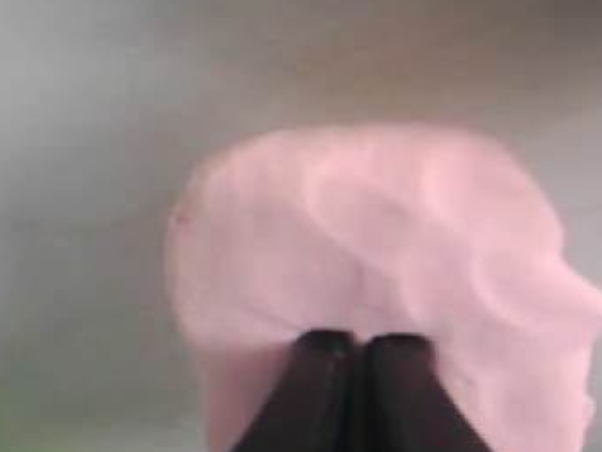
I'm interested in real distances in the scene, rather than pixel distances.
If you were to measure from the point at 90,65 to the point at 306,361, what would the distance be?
0.207ft

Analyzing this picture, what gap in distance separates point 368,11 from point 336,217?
0.040 m

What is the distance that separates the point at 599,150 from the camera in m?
0.141

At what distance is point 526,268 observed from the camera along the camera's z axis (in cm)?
11.5

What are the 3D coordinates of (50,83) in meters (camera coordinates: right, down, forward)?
(-0.040, -0.023, 0.142)

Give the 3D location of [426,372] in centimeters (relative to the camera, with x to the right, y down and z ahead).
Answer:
(1.5, 1.7, 10.4)

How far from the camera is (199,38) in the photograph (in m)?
0.137

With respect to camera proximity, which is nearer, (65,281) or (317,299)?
(317,299)

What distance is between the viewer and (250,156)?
0.366 feet

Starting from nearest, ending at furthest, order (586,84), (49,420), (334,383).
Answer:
(334,383) → (586,84) → (49,420)

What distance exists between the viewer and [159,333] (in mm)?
159

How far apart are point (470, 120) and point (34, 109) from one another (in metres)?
0.070

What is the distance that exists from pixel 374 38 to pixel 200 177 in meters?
0.041

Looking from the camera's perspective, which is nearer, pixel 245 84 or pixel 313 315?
pixel 313 315

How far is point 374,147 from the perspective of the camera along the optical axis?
11.1cm

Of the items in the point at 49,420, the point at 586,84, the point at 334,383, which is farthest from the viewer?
the point at 49,420

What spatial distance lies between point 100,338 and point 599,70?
96 mm

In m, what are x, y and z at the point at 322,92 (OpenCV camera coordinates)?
(0.003, -0.021, 0.140)

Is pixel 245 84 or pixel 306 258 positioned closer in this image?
pixel 306 258

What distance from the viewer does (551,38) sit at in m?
0.134

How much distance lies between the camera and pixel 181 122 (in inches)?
5.63

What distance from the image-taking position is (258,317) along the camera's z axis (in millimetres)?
116

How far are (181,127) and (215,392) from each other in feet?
0.147
